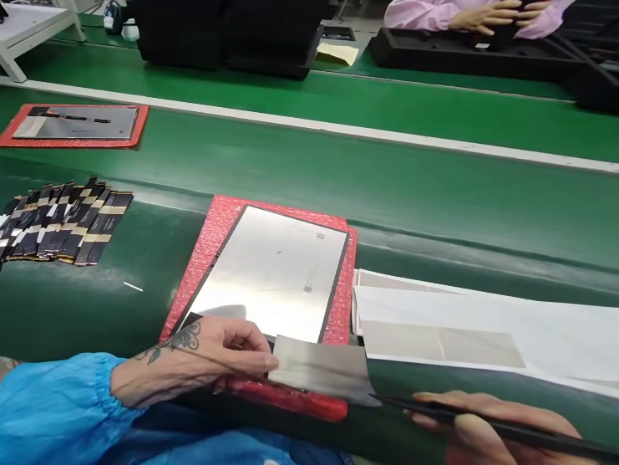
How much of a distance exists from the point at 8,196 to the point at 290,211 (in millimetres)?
460

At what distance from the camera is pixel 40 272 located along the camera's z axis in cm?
25.5

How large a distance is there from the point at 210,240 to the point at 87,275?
7.16 inches

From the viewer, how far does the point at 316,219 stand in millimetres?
397

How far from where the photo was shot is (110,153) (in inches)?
15.14

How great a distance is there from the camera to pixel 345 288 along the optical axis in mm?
367

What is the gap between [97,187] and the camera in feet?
1.074

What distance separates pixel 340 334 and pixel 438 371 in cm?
13.1

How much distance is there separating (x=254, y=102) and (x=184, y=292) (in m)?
0.706

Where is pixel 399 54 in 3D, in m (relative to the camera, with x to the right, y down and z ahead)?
(0.232, -0.637, 0.785)

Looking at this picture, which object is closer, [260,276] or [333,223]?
[260,276]

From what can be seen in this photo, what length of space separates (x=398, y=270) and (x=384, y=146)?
31.1 centimetres

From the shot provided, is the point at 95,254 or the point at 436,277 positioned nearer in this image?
the point at 95,254

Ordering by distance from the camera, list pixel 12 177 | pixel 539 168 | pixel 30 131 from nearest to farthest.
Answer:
pixel 12 177
pixel 30 131
pixel 539 168

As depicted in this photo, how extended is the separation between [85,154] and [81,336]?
406 millimetres

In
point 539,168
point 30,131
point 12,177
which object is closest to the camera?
point 12,177

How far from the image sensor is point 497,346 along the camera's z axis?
43.5cm

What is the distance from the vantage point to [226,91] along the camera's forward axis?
658 mm

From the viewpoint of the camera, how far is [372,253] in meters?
0.447

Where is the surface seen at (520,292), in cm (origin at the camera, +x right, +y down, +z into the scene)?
(26.0, 10.1, 49.5)

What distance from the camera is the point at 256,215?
36.3 centimetres

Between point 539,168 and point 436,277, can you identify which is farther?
point 539,168

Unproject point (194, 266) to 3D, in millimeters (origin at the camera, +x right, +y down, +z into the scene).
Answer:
(-136, 58, 302)
